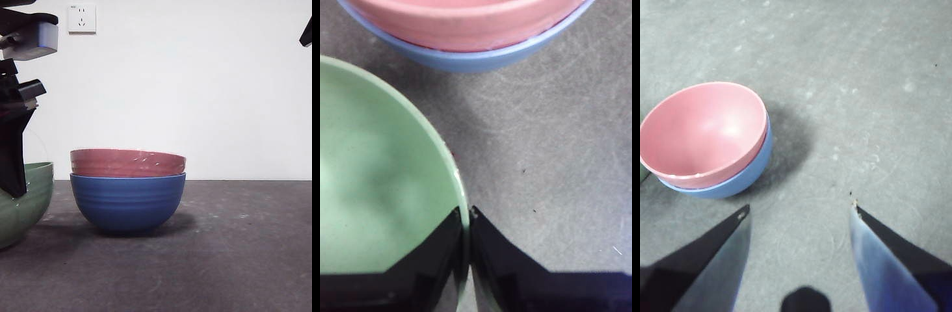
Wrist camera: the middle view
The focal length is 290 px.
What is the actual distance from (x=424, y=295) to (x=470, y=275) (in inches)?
5.43

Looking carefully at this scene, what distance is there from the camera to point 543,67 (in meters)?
0.212

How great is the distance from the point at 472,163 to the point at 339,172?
8.4 cm

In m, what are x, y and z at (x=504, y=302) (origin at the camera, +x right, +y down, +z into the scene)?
(0.006, 0.033, 0.067)

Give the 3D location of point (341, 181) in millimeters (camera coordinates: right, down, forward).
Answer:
(-78, 15, 169)

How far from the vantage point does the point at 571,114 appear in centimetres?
20.8

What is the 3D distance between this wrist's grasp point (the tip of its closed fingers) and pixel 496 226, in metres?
0.073

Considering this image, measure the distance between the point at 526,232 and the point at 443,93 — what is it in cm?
11.2

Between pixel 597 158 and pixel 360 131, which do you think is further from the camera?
pixel 597 158

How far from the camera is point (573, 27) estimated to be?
21.5cm

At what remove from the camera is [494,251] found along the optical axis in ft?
0.296

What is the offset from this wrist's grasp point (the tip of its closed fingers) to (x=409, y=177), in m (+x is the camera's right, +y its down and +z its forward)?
(-0.032, -0.015, 0.030)

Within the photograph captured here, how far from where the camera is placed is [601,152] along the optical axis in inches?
8.07

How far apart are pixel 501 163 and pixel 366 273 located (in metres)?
0.107

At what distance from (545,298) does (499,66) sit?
0.414ft

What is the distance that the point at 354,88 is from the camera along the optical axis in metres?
0.131

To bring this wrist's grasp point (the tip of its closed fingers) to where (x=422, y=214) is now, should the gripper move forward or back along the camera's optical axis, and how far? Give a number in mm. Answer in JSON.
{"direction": "forward", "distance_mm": 27}

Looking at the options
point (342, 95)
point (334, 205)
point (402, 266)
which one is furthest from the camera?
point (334, 205)

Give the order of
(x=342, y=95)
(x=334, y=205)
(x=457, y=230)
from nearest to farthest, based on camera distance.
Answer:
(x=457, y=230), (x=342, y=95), (x=334, y=205)

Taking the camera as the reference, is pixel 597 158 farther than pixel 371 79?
Yes

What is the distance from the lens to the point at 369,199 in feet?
0.562

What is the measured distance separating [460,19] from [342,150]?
0.103m

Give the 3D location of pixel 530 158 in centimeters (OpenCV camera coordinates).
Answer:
(3.7, 0.2, 20.5)

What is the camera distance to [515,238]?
0.653 feet

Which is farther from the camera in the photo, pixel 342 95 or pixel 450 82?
pixel 450 82

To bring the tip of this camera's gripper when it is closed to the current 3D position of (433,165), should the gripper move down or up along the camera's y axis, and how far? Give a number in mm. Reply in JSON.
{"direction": "up", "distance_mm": 22}

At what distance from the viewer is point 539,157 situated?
205mm
